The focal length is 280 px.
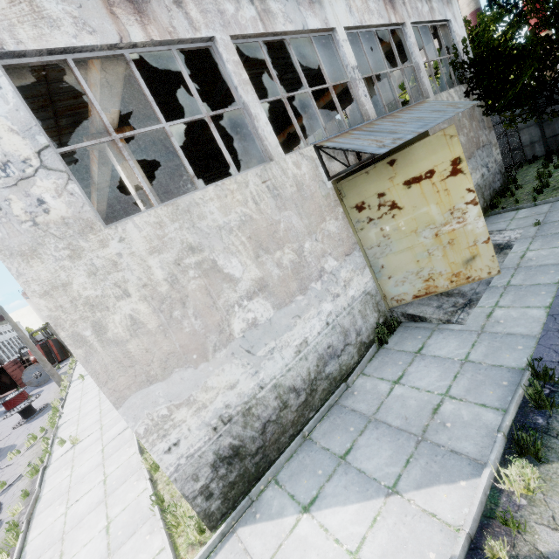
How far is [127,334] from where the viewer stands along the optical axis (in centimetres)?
445

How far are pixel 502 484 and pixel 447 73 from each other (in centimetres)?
1514

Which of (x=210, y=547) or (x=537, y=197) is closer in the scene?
(x=210, y=547)

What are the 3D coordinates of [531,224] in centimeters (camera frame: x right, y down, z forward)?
(865, -190, 959)

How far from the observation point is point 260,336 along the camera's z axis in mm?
5770

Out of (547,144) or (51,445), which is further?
(547,144)

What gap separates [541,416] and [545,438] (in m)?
0.39

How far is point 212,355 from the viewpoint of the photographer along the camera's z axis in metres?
5.19

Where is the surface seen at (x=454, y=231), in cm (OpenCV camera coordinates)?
(437, -121, 697)

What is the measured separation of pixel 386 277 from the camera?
7840mm

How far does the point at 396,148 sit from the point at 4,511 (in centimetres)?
1710

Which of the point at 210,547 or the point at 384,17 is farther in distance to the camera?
the point at 384,17

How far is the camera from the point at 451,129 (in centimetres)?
624

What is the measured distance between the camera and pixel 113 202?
65.4ft

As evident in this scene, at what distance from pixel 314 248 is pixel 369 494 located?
4.78 m

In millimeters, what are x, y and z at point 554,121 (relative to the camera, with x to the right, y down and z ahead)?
(14896, -8549, 15156)

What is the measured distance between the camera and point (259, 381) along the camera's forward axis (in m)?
5.69

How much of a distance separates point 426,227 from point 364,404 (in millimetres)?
4579

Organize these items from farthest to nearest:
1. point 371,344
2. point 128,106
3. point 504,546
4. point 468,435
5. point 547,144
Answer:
point 547,144 > point 128,106 > point 371,344 > point 468,435 > point 504,546

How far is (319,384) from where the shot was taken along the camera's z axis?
6.54m

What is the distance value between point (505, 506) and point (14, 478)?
51.9 feet

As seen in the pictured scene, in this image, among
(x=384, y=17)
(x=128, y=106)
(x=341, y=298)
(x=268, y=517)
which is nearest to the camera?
(x=268, y=517)

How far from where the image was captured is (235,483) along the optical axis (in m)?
5.25
